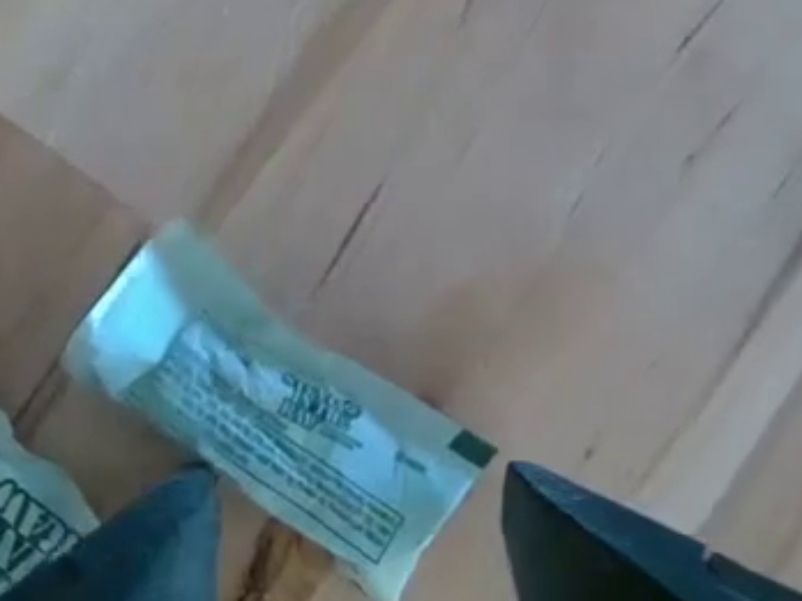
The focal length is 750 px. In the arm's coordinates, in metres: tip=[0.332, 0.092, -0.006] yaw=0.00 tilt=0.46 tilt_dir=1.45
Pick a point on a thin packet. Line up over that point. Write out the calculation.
Thin packet: pixel (337, 450)
Spot straight below the gripper: (371, 488)
Gap right in the picture ≈ -0.006 m
Gap up in the picture ≈ 0.006 m
Picture right, in the arm's axes = (cos(yaw), sin(yaw)) = (cos(0.00), sin(0.00)) = (1.000, 0.000)
Picture up, in the arm's axes = (-sin(yaw), cos(yaw)) = (0.000, 1.000)
Move = gap right × picture right + gap up × picture up = -0.006 × (1.000, 0.000) + 0.006 × (0.000, 1.000) = (-0.006, 0.006) m
Goal = tip + move = (0.332, 0.092) + (-0.006, 0.006) = (0.326, 0.098) m
Distance to move = √((-0.006)² + 0.006²) = 0.008 m
Lined up to begin with (within 0.02 m)? 0.008 < 0.02, so yes
